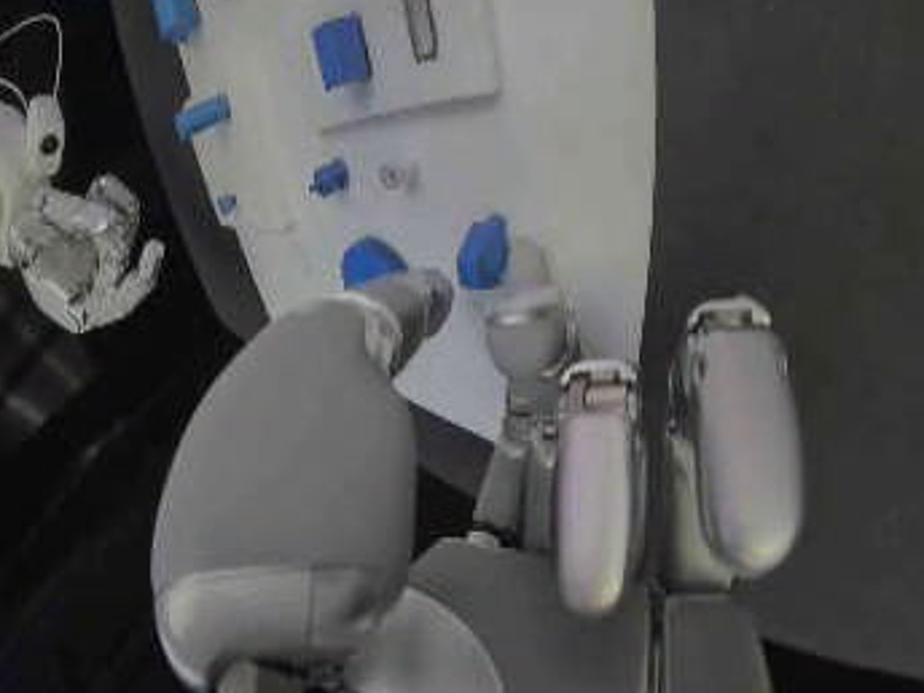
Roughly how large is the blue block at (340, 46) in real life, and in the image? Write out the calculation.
Physical span ≈ 2.3 cm
Edge pixels: (334, 18), (349, 81)
Span in the image = √((349 − 334)² + (81 − 18)²) = 65 px
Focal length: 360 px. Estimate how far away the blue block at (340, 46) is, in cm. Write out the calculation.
Depth = focal length × physical span ÷ span in the image = 360 × 2.3 ÷ 65 = 12.7 cm
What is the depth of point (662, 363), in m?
0.133
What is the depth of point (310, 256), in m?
0.259
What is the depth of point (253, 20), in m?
0.168
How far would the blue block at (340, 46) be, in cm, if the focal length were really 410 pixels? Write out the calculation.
Depth = focal length × physical span ÷ span in the image = 410 × 2.3 ÷ 65 = 14.5 cm
